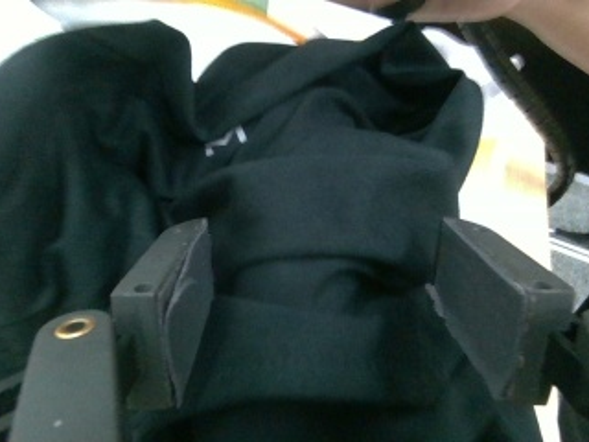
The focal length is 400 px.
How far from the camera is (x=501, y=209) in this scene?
0.262 m

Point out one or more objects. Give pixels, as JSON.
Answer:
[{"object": "black garment", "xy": [337, 185]}]

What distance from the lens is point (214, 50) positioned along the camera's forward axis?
312 mm

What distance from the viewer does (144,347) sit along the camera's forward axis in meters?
0.069

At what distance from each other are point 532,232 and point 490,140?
83 millimetres

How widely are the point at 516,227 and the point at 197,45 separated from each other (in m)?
0.267

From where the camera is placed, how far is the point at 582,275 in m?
1.120

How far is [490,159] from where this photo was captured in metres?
0.290

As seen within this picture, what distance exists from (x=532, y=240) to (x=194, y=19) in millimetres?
310

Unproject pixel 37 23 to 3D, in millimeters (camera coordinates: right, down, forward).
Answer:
(-191, -147, 290)

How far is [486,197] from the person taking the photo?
263 mm

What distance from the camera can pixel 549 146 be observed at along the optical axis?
255 millimetres

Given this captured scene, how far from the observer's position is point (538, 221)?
26.6cm

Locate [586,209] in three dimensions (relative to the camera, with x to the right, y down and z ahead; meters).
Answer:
(0.954, -0.039, 1.320)
